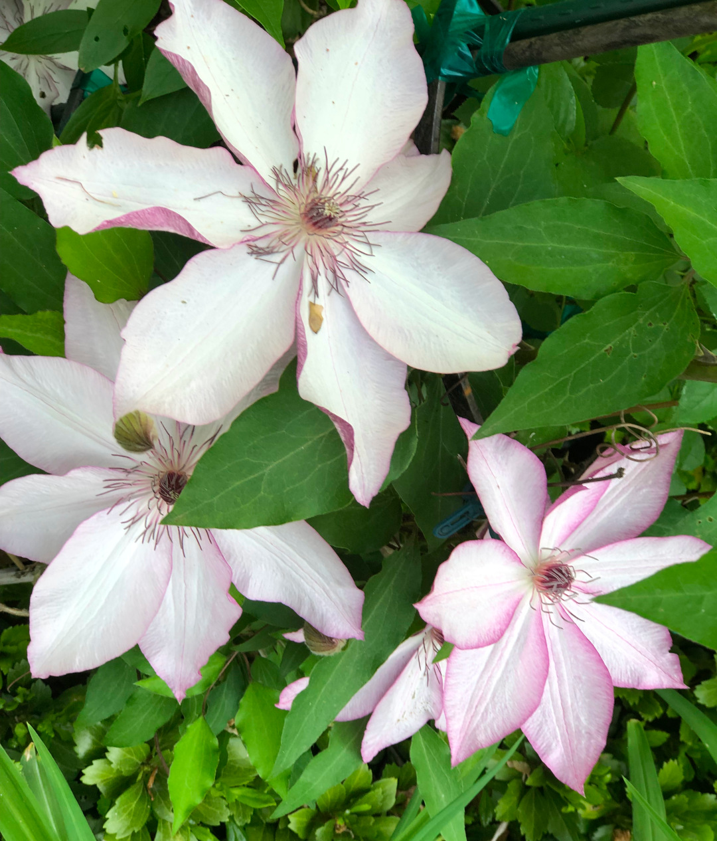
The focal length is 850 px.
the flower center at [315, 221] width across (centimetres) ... 4.1
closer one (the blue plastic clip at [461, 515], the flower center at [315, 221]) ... flower center
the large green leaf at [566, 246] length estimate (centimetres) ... 8.4
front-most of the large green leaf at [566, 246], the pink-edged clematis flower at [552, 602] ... large green leaf
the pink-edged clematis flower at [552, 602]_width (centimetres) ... 11.7
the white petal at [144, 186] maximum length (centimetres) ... 7.5
